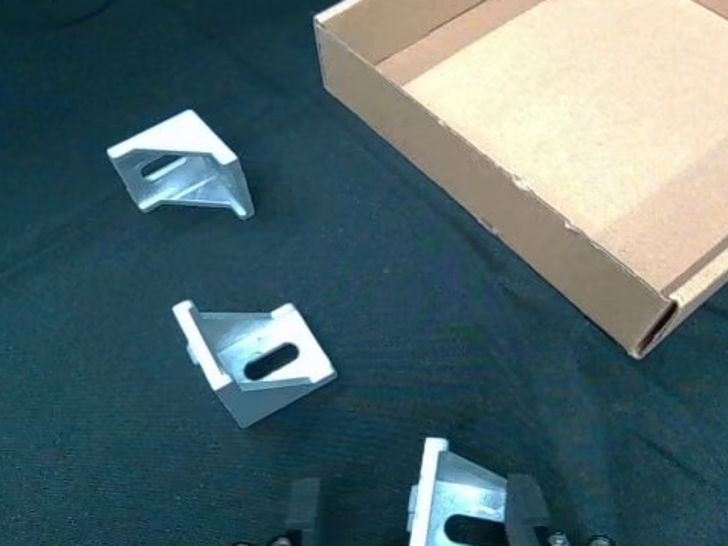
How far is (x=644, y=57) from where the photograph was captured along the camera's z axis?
31.2 centimetres

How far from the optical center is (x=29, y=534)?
20.1 centimetres

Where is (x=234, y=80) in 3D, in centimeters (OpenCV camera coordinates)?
(-6.7, -10.0, 31.7)

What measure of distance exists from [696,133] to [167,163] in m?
0.244

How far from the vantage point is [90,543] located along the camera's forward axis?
0.199 meters

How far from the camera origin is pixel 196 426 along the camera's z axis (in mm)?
218

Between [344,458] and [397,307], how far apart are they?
64 millimetres

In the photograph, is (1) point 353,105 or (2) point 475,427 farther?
(1) point 353,105

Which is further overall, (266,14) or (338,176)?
(266,14)

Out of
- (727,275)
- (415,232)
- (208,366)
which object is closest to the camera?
(208,366)

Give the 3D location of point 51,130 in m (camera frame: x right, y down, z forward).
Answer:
(-0.157, -0.071, 0.303)

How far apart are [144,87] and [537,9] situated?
0.217 metres

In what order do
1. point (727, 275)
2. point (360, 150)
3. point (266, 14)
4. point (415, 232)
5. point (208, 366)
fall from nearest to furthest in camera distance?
1. point (208, 366)
2. point (727, 275)
3. point (415, 232)
4. point (360, 150)
5. point (266, 14)

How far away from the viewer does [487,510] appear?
0.602 feet

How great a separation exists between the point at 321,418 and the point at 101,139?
0.600ft

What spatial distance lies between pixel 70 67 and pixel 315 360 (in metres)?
0.226

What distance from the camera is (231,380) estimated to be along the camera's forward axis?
18.8cm

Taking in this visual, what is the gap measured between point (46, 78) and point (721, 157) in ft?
1.115

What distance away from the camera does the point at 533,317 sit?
23.6cm

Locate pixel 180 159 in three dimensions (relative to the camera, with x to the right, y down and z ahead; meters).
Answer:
(-0.079, -0.049, 0.262)

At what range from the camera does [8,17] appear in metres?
0.352

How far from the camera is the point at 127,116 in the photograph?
0.306 m

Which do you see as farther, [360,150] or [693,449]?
[360,150]
